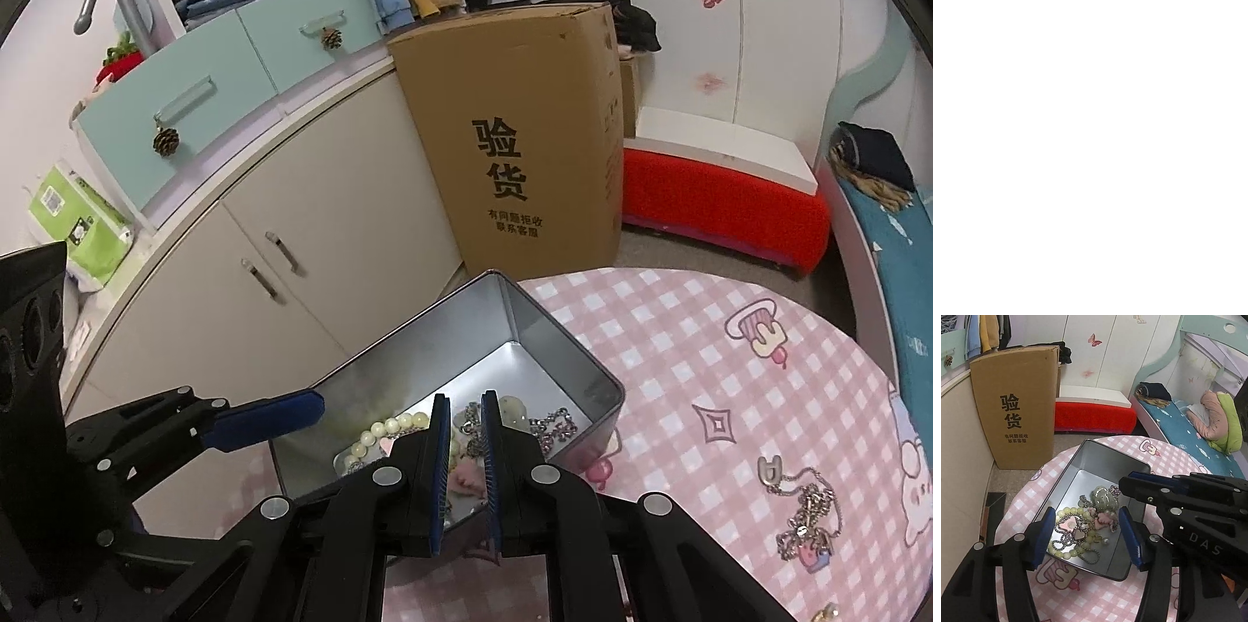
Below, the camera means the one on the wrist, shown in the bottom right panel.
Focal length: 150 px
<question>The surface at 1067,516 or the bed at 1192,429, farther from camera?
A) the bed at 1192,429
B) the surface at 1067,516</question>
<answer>A)</answer>
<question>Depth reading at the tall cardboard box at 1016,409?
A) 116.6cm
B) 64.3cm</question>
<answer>B)</answer>
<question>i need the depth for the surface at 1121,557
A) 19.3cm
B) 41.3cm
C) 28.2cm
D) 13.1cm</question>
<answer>D)</answer>
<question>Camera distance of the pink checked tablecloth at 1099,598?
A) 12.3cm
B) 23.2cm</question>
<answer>A)</answer>
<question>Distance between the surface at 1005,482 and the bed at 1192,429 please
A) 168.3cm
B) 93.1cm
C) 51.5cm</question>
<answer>A)</answer>
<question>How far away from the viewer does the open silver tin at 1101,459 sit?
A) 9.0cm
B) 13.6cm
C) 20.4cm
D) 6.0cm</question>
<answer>C)</answer>
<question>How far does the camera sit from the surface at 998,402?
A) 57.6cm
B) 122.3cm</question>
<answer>A)</answer>
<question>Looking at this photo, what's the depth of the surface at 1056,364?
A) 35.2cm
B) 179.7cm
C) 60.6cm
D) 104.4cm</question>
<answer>C)</answer>
